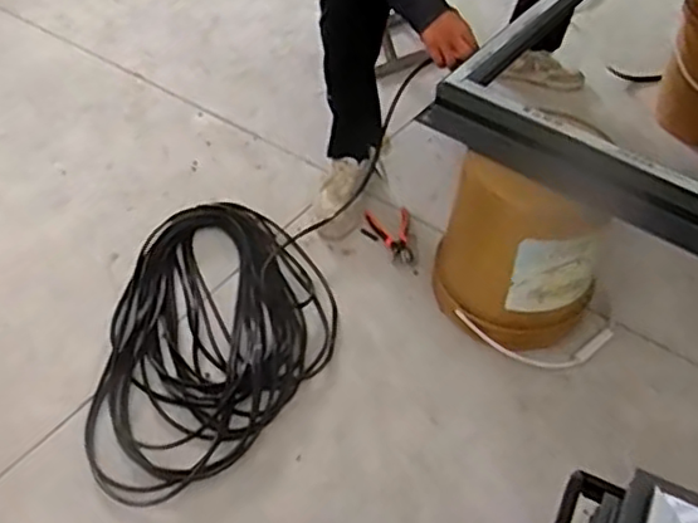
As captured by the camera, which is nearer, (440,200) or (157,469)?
(157,469)

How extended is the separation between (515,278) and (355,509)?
47.3 centimetres

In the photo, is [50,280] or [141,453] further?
[50,280]

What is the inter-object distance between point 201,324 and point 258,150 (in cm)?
50.9

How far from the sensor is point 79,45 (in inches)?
81.73

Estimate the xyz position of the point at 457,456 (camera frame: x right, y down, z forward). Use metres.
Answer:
(0.191, 0.345, 1.311)

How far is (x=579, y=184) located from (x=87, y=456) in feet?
3.040

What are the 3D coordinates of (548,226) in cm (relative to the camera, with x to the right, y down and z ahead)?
(32.7, -5.7, 121.5)

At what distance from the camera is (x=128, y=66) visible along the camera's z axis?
200.2cm

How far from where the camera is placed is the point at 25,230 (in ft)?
5.297

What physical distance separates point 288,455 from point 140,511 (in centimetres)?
25.3

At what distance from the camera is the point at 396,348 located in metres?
1.421

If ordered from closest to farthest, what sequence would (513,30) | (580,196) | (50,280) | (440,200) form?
1. (580,196)
2. (513,30)
3. (50,280)
4. (440,200)

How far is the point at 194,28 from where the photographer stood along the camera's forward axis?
86.37 inches

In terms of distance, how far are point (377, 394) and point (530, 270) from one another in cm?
35.7

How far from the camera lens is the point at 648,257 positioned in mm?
1590

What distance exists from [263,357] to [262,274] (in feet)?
0.675

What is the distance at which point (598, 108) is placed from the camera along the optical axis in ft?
6.665

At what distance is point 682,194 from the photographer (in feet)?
3.591

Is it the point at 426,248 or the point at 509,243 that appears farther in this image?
the point at 426,248

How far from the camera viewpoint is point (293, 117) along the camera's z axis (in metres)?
1.826

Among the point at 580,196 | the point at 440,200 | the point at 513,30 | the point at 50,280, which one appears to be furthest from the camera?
the point at 440,200

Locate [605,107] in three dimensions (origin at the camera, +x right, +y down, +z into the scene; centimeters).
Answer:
(69.8, -41.9, 202.3)
